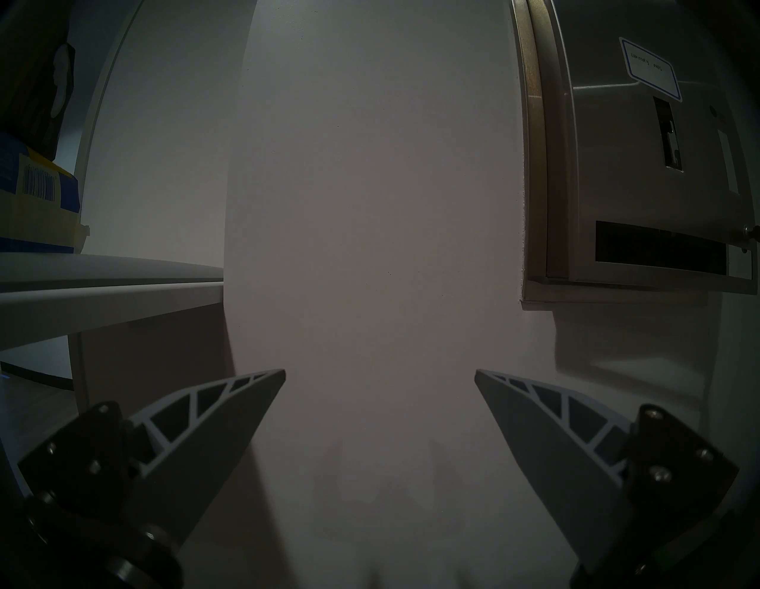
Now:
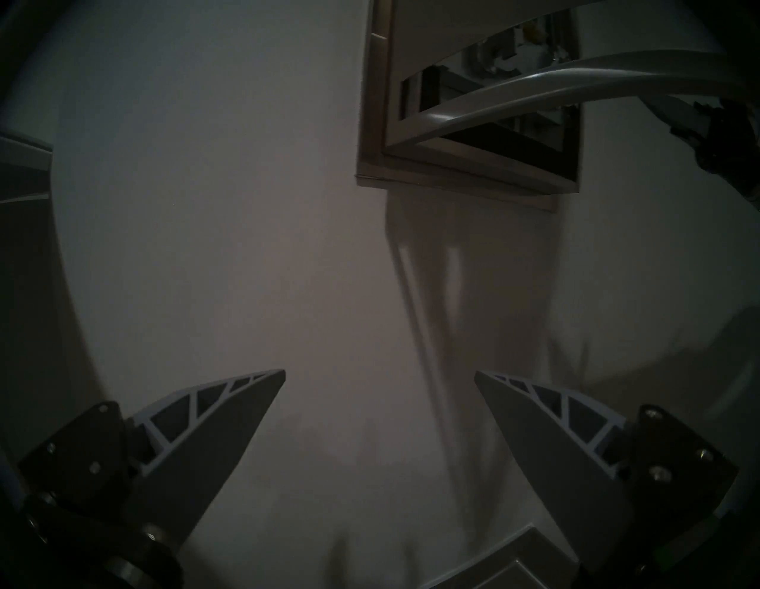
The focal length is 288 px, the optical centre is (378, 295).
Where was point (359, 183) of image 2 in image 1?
[524, 308]
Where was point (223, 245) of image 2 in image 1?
[396, 376]
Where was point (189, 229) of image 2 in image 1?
[366, 361]
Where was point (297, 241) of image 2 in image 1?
[463, 369]
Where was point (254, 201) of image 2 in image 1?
[425, 333]
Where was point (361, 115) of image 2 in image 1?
[525, 239]
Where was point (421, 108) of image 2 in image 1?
[595, 238]
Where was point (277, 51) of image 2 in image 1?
[443, 185]
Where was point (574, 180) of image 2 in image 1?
[722, 275]
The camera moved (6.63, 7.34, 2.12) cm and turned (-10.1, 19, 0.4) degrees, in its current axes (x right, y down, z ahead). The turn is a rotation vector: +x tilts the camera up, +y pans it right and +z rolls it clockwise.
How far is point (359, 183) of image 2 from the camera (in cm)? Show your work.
In image 1: (524, 308)
Lens distortion: small
With the camera's turn undone = (524, 308) rotated by (10.1, -19, -0.4) degrees = (418, 257)
Disparity in y = 257 - 183 = 74 px
Pixels from centre = 257 - 295 = -38 px
Depth = (focal length * move down - pixels from centre * move ahead) / disparity = (288 * 7.34 - (-38) * 2.12) / 74 = (2113.92 - (-80.56)) / 74 = 2194.48 / 74 = 29.7 cm
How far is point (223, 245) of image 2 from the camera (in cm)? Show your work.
In image 1: (396, 376)
Lens distortion: small
With the camera's turn undone = (396, 376) rotated by (10.1, -19, -0.4) degrees = (300, 325)
Disparity in y = 325 - 245 = 80 px
Pixels from centre = 325 - 295 = 30 px
Depth = (focal length * move down - pixels from centre * move ahead) / disparity = (288 * 7.34 - 30 * 2.12) / 80 = (2113.92 - 63.6) / 80 = 2050.32 / 80 = 25.6 cm
